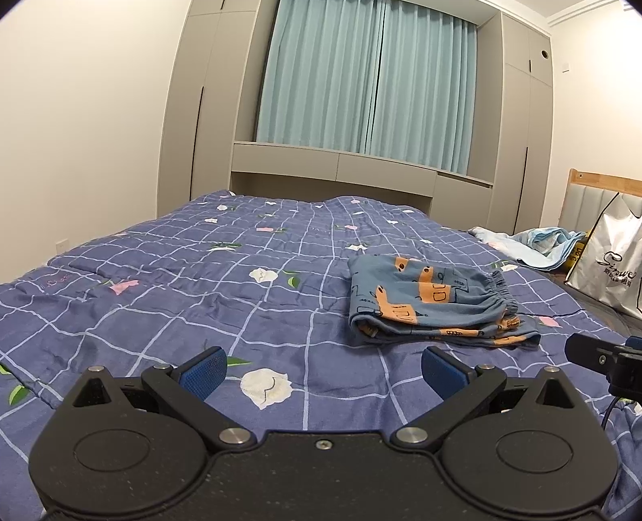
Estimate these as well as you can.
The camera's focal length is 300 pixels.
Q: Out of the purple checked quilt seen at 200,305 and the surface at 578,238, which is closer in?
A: purple checked quilt seen at 200,305
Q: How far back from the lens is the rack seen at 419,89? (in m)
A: not visible
